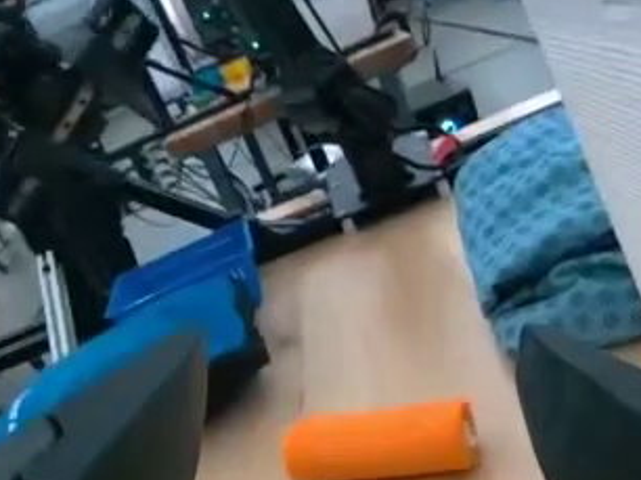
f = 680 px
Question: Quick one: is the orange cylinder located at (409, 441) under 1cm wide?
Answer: no

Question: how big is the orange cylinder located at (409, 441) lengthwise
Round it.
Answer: 11cm

